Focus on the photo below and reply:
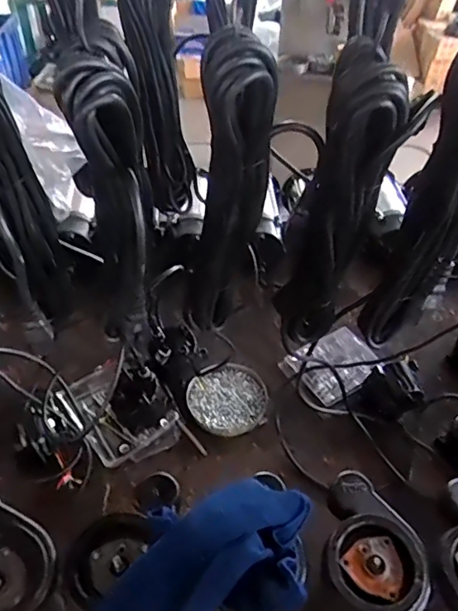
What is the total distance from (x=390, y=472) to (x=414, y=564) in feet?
0.966

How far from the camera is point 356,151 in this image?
413mm

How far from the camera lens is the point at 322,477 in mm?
895

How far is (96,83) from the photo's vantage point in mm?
370

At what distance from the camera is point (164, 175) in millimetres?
817

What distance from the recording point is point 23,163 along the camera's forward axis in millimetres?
443

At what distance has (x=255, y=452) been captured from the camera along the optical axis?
2.940ft

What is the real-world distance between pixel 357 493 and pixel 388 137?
0.444 meters

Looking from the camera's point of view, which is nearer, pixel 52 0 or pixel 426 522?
pixel 52 0

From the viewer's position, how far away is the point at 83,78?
1.202ft

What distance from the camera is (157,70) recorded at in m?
0.725

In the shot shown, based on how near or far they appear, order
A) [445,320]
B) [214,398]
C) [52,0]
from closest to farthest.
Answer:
[52,0] → [214,398] → [445,320]

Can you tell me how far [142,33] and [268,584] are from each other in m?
0.677

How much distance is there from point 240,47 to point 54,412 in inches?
26.28

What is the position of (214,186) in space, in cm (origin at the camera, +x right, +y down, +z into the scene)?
(-1.2, -10.6, 46.6)

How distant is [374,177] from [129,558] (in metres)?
0.500

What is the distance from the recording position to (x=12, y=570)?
2.006 feet

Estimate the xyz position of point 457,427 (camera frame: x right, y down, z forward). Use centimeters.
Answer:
(39.7, 21.2, 90.5)

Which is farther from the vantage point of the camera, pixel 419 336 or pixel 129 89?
pixel 419 336

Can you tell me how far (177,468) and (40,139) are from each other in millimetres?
581

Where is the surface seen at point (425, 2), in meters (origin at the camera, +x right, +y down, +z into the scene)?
(0.244, -0.376, 0.639)

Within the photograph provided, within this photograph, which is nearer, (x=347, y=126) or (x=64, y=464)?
(x=347, y=126)

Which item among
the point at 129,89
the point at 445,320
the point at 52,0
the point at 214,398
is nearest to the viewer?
the point at 129,89
